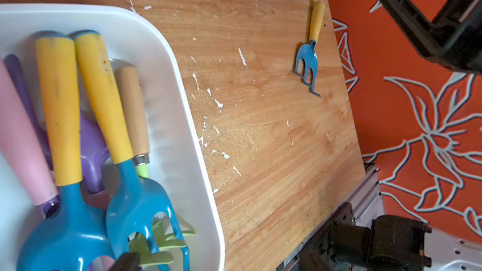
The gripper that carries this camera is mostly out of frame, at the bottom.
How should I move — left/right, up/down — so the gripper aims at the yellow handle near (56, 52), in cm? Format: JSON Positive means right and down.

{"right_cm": -11.3, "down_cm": -3.7}

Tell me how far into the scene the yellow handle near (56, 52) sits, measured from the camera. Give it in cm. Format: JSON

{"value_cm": 19.0}

